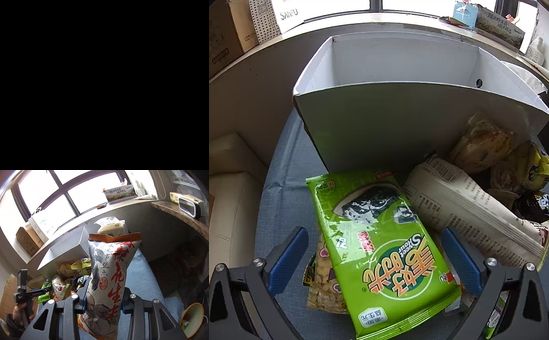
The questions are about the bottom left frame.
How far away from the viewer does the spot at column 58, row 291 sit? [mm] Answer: about 223 mm
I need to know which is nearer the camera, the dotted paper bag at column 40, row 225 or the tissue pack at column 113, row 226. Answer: the tissue pack
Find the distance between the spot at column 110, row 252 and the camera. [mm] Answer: about 78 mm
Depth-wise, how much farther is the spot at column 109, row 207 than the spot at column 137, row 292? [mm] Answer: about 316 mm
